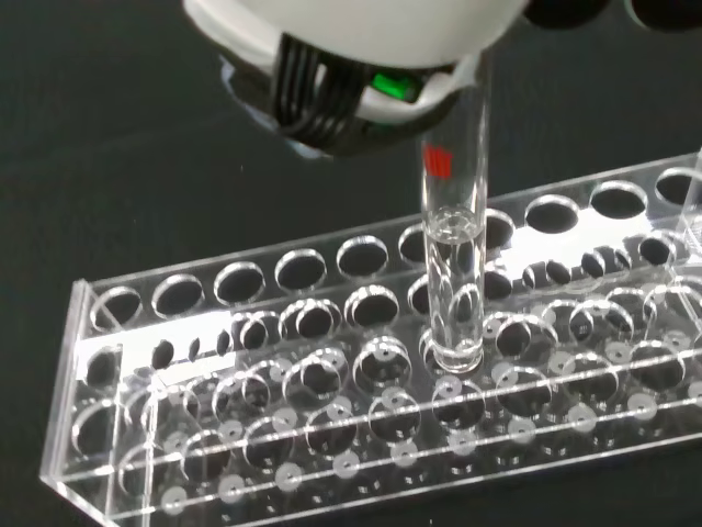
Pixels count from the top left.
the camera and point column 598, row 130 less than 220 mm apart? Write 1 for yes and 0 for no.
0
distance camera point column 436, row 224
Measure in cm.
~17.4 cm
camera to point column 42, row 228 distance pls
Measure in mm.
~394 mm
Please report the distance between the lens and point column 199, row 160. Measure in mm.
~410 mm
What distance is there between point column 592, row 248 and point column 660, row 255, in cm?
~4.2 cm
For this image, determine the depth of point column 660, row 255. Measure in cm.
~28.7 cm
